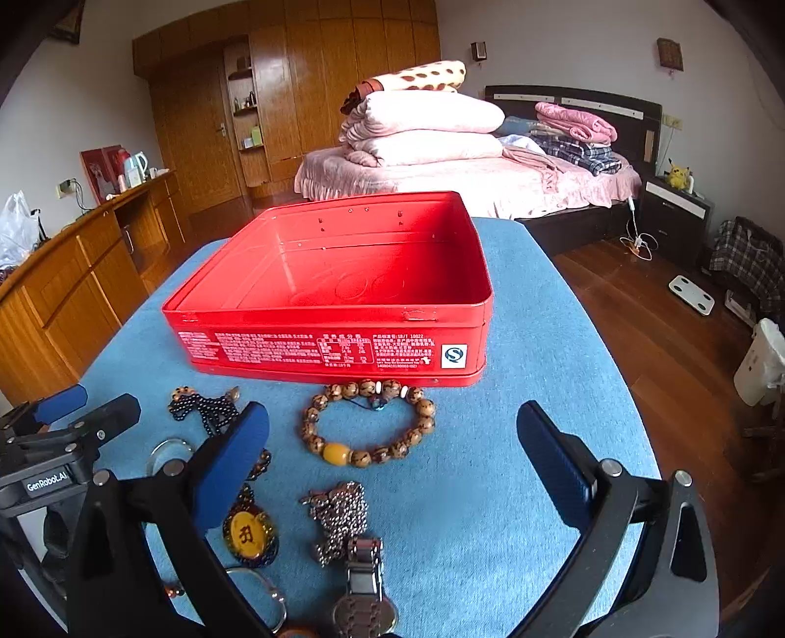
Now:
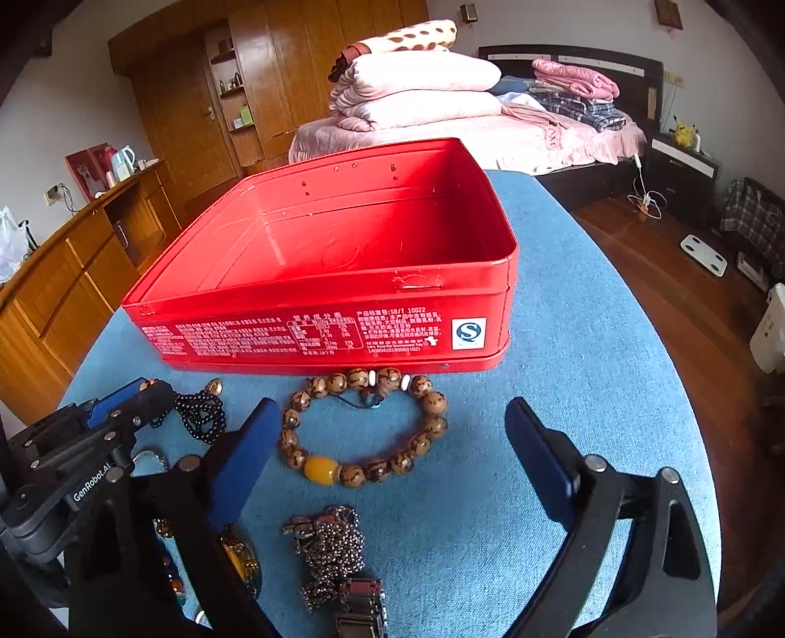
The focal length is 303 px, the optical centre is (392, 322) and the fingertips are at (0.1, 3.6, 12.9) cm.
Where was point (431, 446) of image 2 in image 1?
[422, 438]
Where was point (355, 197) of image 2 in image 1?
[365, 236]
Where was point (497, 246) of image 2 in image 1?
[479, 290]
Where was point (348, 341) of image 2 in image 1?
[363, 357]
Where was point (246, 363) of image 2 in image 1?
[273, 371]
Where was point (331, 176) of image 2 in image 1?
[346, 216]
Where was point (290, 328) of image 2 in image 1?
[318, 343]
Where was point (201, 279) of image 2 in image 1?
[226, 295]
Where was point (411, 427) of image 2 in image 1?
[407, 424]
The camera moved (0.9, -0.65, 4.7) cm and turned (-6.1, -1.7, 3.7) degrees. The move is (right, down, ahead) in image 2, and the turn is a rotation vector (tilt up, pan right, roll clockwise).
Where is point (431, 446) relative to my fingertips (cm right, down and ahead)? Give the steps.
Same point in image 1: (422, 438)
Lens distortion: small
Corrected for the turn = (422, 438) rotated by (6.1, 1.7, -3.7) degrees = (436, 400)
Parallax in y = 400 - 446 = -46 px
Pixels from centre = 400 - 322 = 78 px
Depth = (focal length * move down - pixels from centre * move ahead) / parallax = (303 * (-0.65) - 78 * 4.7) / (-46) = (-196.95 - 366.6) / (-46) = -563.55 / (-46) = 12.3 cm
Right of the camera: about 1.7 cm
Down from the camera: about 5.4 cm
Offset = (right, down, depth) - fingertips = (1.7, 5.4, 12.3) - (0.1, 3.6, 12.9) = (1.6, 1.8, -0.6) cm
Between the fingers? maybe
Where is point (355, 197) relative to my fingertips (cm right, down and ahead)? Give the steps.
Same point in image 1: (365, 236)
Lens distortion: too large to triangulate
Depth by eye: about 31.3 cm
Right of the camera: about -4.1 cm
Down from the camera: about -13.8 cm
Offset = (right, down, depth) - fingertips = (-4.1, -13.8, 31.3) - (0.1, 3.6, 12.9) = (-4.2, -17.4, 18.4) cm
Between the fingers? no
